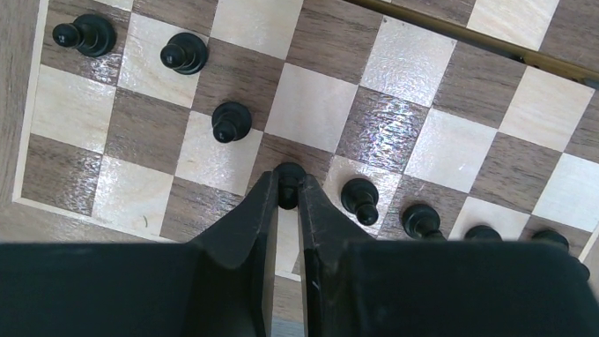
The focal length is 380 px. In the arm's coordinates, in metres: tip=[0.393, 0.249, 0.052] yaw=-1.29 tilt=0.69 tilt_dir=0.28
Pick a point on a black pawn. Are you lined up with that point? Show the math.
Black pawn: pixel (87, 34)
Going straight down, the gripper lands at: (286, 174)
Error right in the picture ≈ -0.070 m
Error up in the picture ≈ 0.056 m
Picture right, in the arm's axes = (cos(yaw), sin(yaw)) = (cos(-1.29), sin(-1.29)) = (0.277, -0.961)
Picture up, in the arm's axes = (-sin(yaw), cos(yaw)) = (0.961, 0.277)
Move = error right · picture right + error up · picture up = -0.070 · (0.277, -0.961) + 0.056 · (0.961, 0.277) = (0.034, 0.083) m
New position = tip + move = (0.393, 0.249) + (0.034, 0.083) = (0.427, 0.332) m
Length of the move = √(0.034² + 0.083²) = 0.090 m
Lined up (within 0.02 m)? 0.090 ≥ 0.02, so no
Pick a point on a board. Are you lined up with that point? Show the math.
Board: pixel (481, 138)
Going straight down, the gripper lands at: (286, 174)
Error right in the picture ≈ 0.081 m
Error up in the picture ≈ 0.016 m
Picture right, in the arm's axes = (cos(yaw), sin(yaw)) = (cos(-1.29), sin(-1.29)) = (0.277, -0.961)
Picture up, in the arm's axes = (-sin(yaw), cos(yaw)) = (0.961, 0.277)
Move = error right · picture right + error up · picture up = 0.081 · (0.277, -0.961) + 0.016 · (0.961, 0.277) = (0.038, -0.073) m
New position = tip + move = (0.393, 0.249) + (0.038, -0.073) = (0.431, 0.176) m
Length of the move = √(0.038² + (-0.073)²) = 0.082 m
Lined up (within 0.02 m)? 0.082 ≥ 0.02, so no
